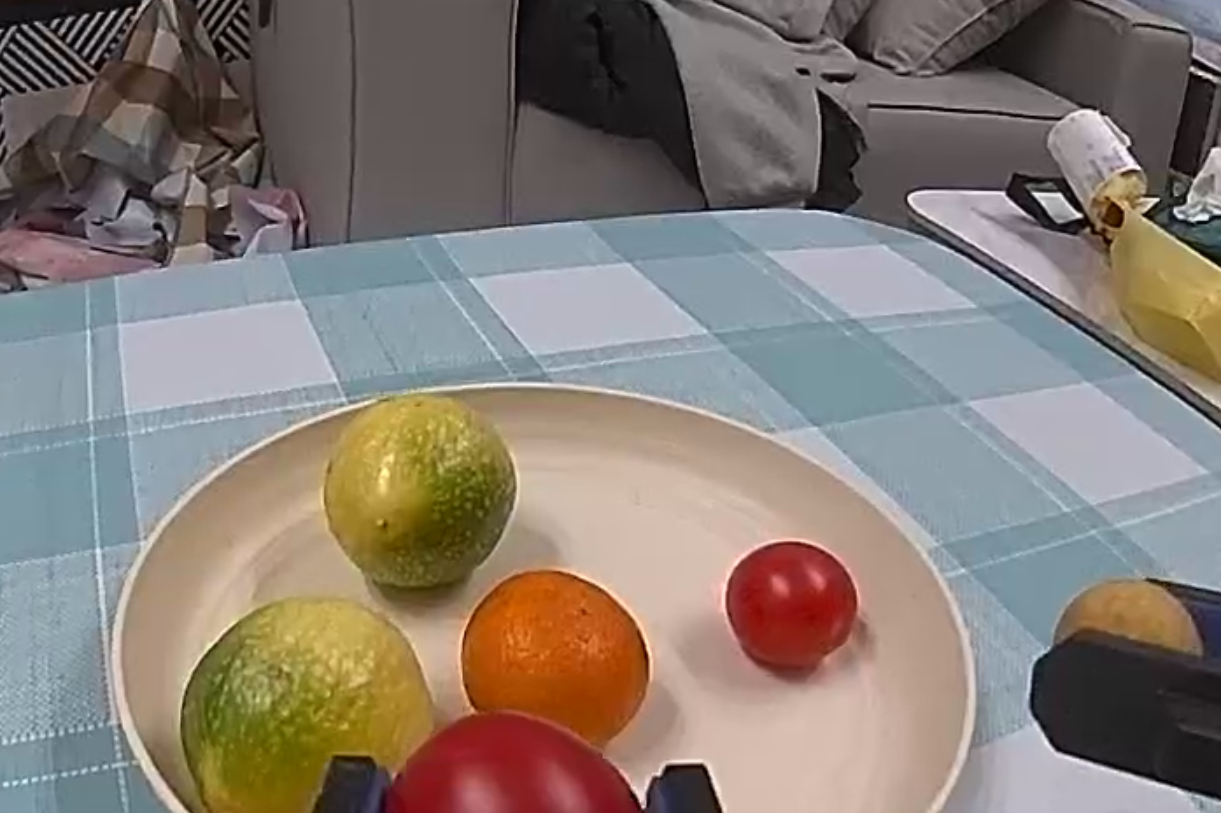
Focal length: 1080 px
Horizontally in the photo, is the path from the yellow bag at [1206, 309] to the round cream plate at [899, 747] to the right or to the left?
left
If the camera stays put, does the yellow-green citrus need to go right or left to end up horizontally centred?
right
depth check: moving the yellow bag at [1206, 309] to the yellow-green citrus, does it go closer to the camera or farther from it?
closer
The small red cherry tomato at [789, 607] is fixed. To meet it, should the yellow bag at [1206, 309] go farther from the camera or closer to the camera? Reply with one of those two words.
closer
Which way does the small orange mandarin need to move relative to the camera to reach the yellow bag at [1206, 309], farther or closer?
farther
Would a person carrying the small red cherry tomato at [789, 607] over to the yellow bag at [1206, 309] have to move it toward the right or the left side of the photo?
right
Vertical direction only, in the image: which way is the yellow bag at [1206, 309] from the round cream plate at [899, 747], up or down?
up
